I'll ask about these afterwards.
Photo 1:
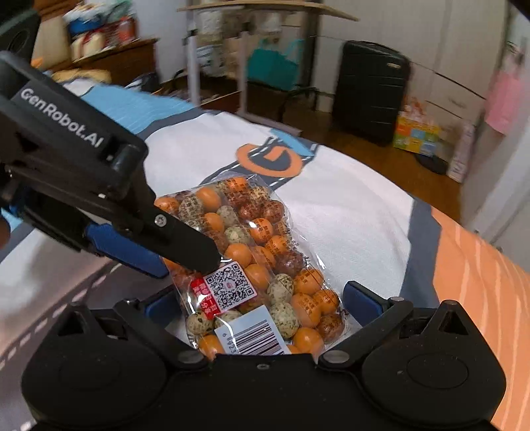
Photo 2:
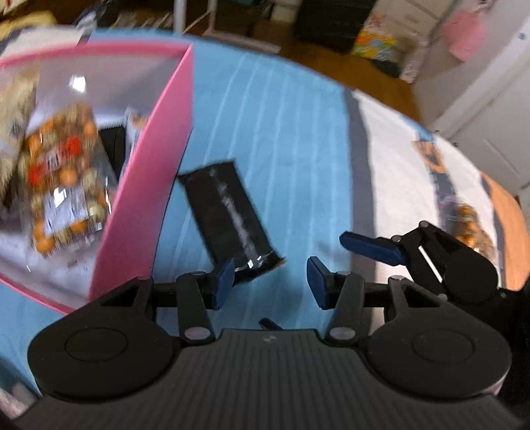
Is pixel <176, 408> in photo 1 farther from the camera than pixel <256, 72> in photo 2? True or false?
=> false
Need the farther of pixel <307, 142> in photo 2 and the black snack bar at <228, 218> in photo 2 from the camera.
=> pixel <307, 142> in photo 2
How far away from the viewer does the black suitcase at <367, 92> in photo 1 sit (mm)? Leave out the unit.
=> 1036
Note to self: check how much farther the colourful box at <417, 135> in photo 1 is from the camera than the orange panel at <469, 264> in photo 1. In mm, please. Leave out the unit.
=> 955
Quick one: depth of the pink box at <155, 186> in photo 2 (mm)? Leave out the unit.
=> 171
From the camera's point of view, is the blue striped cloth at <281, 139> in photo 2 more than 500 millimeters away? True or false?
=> false
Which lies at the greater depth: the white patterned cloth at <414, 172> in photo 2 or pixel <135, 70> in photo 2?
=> white patterned cloth at <414, 172> in photo 2
